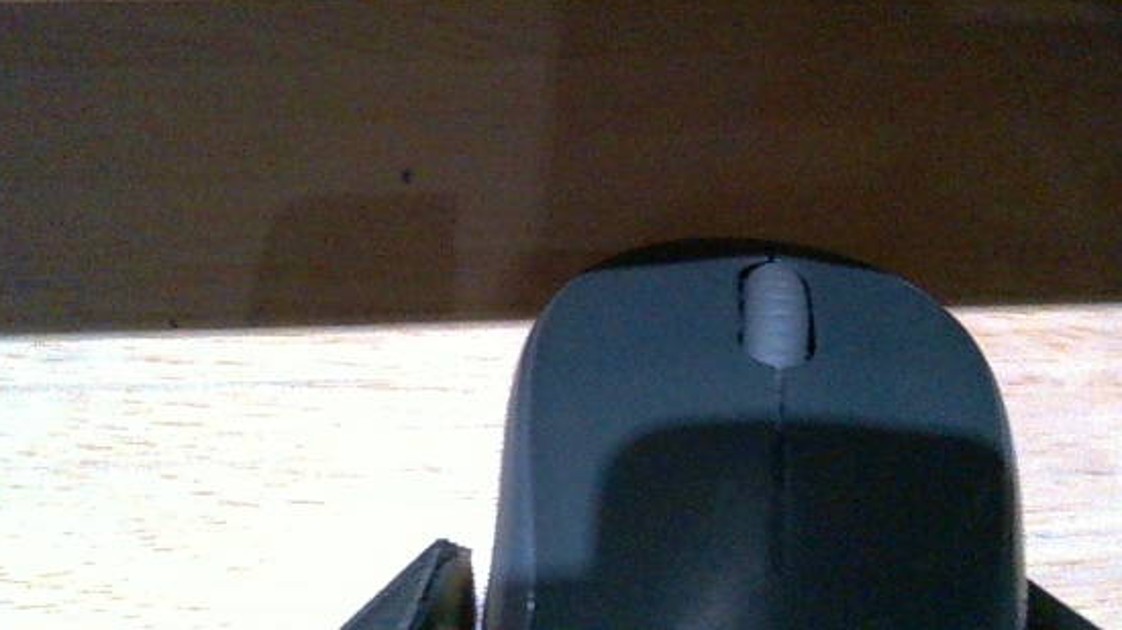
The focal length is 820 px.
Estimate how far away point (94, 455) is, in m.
0.111
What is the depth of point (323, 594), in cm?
10.5
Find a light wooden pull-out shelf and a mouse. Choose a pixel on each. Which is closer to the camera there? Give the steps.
Light wooden pull-out shelf: pixel (207, 469), depth ≈ 11.1 cm
Mouse: pixel (766, 567), depth ≈ 8.0 cm
Comparison: 8.0 < 11.1
Answer: mouse
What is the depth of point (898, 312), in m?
0.097
